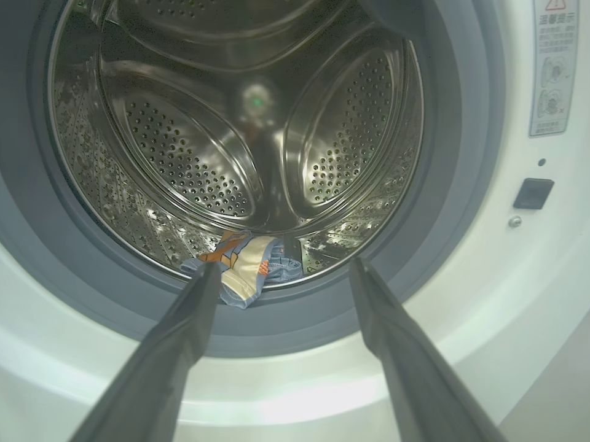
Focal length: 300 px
From the camera's point of view, is point (200, 154) or point (106, 314) farther away?
point (200, 154)
Point (311, 225) nearer to the lens than point (77, 376)? (Y/N)
N
Depth of point (387, 110) from the viewer, in centimetres? Digits only.
51.7
Depth reading at point (555, 322), in centimetres? Digits only.
24.7
At what distance from the camera does point (329, 162) appear, in centimetres? Digits only.
56.0
